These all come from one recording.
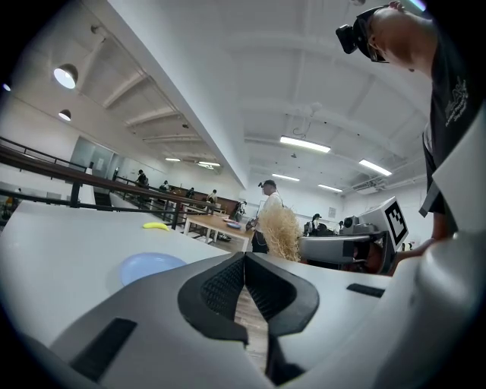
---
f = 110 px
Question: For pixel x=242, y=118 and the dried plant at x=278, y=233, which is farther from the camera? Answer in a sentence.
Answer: Comparing pixel x=242, y=118 with the dried plant at x=278, y=233, the object at greater depth is pixel x=242, y=118.

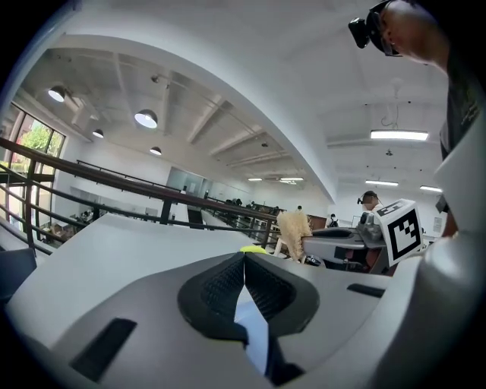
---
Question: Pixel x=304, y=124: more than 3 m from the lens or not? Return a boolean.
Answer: false

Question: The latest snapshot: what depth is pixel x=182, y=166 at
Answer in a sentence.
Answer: Pixel x=182, y=166 lies at roughly 5.59 m from the camera.

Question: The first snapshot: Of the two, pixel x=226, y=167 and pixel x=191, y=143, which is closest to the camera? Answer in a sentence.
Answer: Weighing pixel x=226, y=167 against pixel x=191, y=143 for camera distance, the nearer is pixel x=226, y=167.

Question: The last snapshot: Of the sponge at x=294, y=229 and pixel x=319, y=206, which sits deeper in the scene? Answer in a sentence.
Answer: Of the sponge at x=294, y=229 and pixel x=319, y=206, the more distant from the viewpoint is pixel x=319, y=206.

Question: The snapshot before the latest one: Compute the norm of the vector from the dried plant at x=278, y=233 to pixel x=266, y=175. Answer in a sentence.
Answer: From the dried plant at x=278, y=233 to pixel x=266, y=175 it is 6.04 m.

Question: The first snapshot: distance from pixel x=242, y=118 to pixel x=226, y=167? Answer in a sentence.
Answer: Pixel x=242, y=118 and pixel x=226, y=167 sit about 1.61 m from each other.

